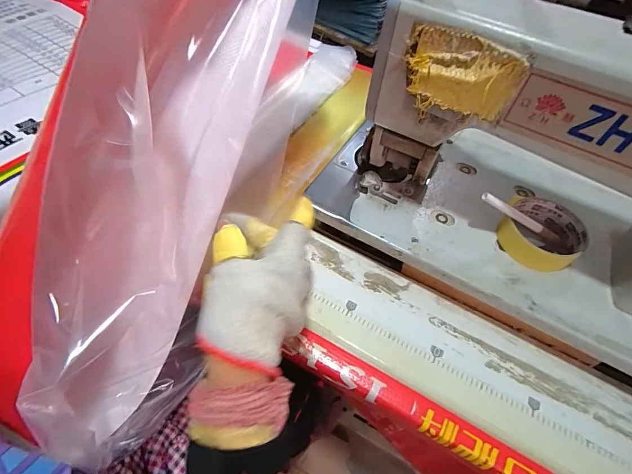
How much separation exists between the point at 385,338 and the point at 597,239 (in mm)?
291

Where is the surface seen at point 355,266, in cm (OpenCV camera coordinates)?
(4.8, 3.6, 41.1)

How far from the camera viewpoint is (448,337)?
37.0cm

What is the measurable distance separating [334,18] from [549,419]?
172.3 cm

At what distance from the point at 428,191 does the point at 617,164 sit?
0.184m

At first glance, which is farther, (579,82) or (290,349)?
(290,349)

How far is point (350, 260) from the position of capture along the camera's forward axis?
1.364ft

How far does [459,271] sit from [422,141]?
5.51 inches

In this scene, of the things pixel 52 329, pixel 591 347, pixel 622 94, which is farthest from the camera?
pixel 591 347

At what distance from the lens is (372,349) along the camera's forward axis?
35.3 centimetres

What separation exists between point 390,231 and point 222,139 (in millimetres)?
201

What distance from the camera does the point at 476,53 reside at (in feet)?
0.841

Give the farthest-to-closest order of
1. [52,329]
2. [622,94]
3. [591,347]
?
[591,347] > [622,94] > [52,329]

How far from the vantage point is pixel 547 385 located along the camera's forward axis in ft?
1.139

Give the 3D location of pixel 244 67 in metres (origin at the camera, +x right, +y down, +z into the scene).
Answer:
(-0.058, -0.138, 0.278)

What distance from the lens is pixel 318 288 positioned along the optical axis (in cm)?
39.0

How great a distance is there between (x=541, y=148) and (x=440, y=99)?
0.305ft

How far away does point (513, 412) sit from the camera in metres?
0.330

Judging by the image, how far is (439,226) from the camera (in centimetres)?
39.1

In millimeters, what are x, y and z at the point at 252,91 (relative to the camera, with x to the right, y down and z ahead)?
(-54, -122, 286)

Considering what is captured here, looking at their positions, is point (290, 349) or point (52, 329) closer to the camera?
point (52, 329)

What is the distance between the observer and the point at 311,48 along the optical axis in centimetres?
60.5

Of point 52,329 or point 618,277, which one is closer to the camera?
point 52,329
